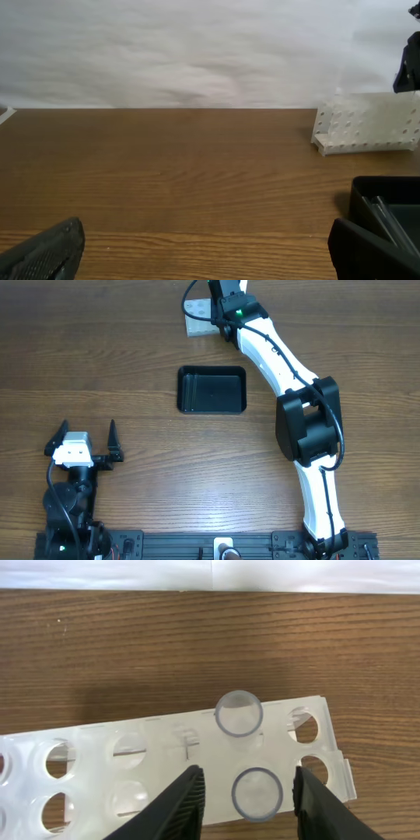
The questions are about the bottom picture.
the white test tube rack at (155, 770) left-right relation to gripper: left
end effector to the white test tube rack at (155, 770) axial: 1.8 cm
